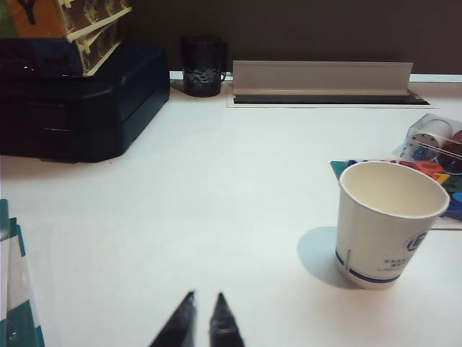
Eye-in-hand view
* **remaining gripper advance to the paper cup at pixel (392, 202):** 170 mm.
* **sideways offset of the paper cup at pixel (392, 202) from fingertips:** Right: 140 mm.
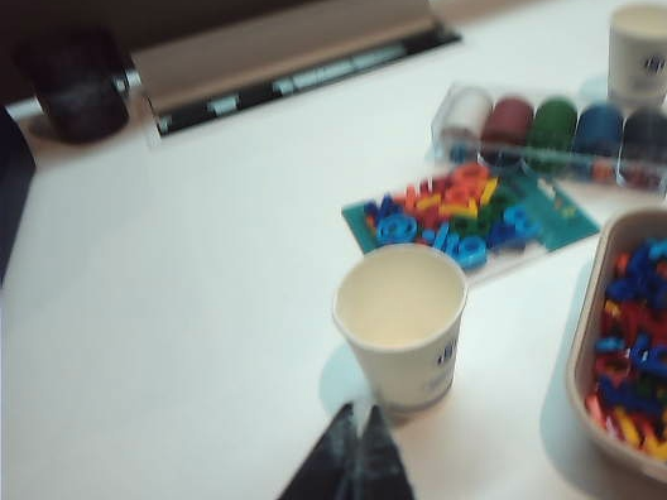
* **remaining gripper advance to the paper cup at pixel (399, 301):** 220 mm.
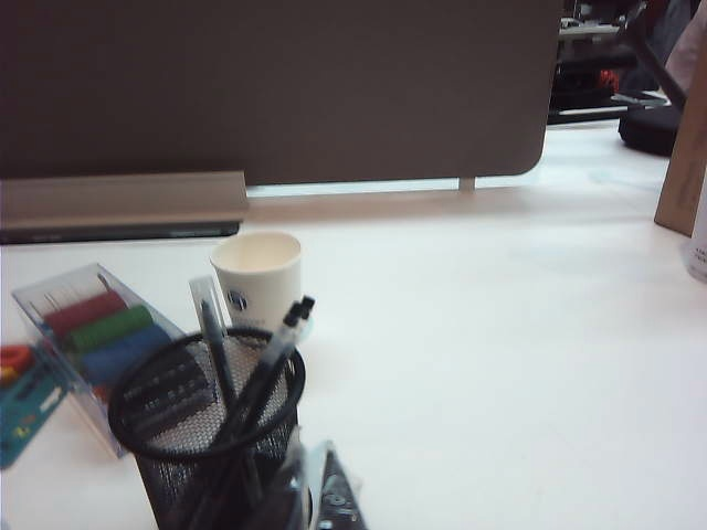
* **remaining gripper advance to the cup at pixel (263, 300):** 244 mm.
